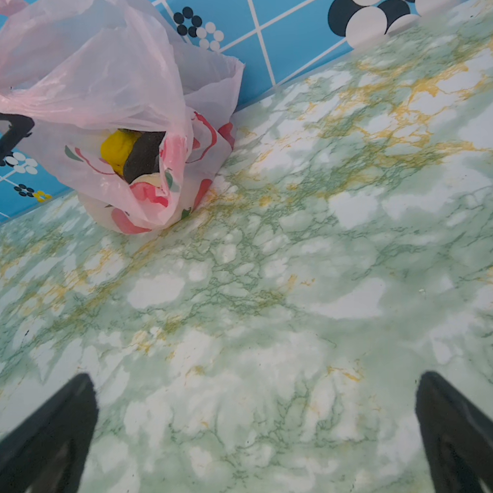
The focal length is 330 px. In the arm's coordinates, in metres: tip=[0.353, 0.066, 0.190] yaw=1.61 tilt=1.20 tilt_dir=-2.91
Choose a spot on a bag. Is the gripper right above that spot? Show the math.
Bag: at (89, 78)
Where the gripper would land: (368, 450)
Error right in the image ≈ -0.135 m
Error up in the image ≈ 0.222 m
Image right, in the arm's axes = (cos(yaw), sin(yaw)) = (cos(1.61), sin(1.61)) = (-0.039, 0.999)
Image up, in the arm's axes = (-sin(yaw), cos(yaw)) = (-0.999, -0.039)
Move = error right · image right + error up · image up = -0.135 · (-0.039, 0.999) + 0.222 · (-0.999, -0.039) = (-0.217, -0.144) m
New position = tip + move = (0.353, 0.066) + (-0.217, -0.144) = (0.136, -0.078) m
Distance to move = √((-0.217)² + (-0.144)²) = 0.260 m
Lined up (within 0.02 m)? 0.260 ≥ 0.02, so no
